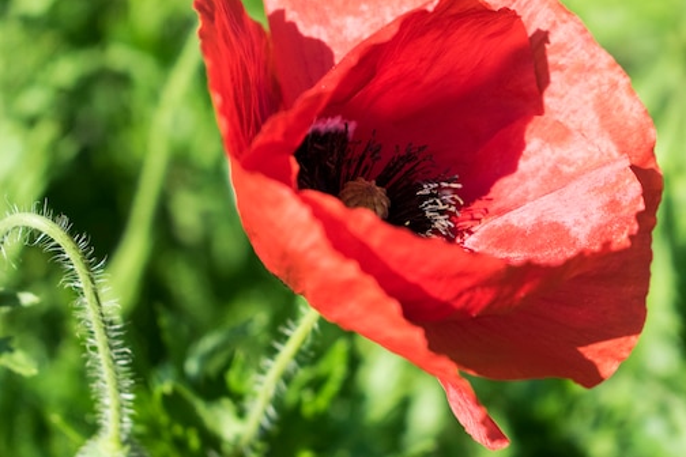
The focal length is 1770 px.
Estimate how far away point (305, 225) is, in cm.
21.0
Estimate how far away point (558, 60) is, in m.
0.255
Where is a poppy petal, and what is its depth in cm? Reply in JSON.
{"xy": [346, 289], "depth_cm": 21.1}
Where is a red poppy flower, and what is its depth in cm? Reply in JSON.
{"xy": [440, 165], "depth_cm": 26.7}
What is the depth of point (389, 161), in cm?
26.6
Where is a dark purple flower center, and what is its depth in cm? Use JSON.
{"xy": [379, 184], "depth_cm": 26.6}
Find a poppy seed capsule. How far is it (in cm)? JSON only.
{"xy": [365, 196], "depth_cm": 25.5}
